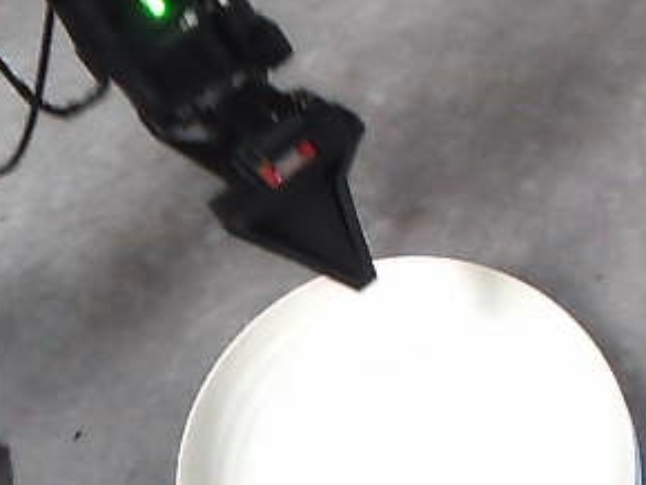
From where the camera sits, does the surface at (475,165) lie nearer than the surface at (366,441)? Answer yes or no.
No.
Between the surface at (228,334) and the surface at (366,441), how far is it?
roughly 0.108 m
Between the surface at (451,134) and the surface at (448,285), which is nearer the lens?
The surface at (448,285), by the look of it.
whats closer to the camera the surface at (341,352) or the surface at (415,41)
Looks like the surface at (341,352).
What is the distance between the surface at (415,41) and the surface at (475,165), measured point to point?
About 0.117 m.
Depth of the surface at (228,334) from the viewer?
Somewhere near 0.541 m.
